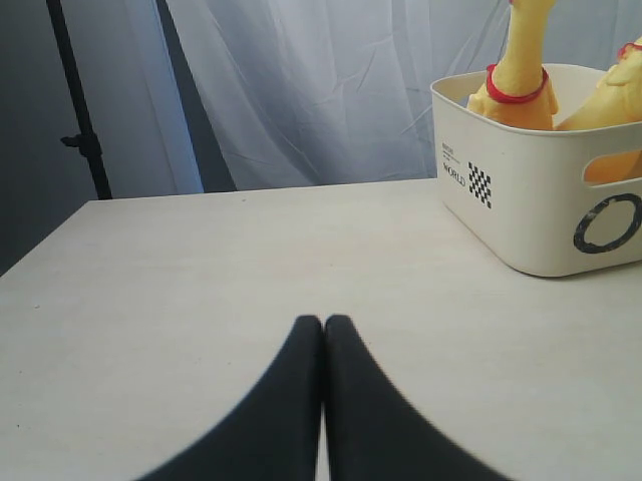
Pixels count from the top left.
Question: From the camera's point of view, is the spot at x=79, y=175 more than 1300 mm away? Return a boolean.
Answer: False

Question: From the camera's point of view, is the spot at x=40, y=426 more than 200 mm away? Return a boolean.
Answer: True

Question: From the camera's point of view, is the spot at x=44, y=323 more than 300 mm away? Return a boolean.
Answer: True

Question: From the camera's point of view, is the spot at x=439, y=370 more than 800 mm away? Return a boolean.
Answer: False

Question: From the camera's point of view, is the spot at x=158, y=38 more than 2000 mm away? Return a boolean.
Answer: False

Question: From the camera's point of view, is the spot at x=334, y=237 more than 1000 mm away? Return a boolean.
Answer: False

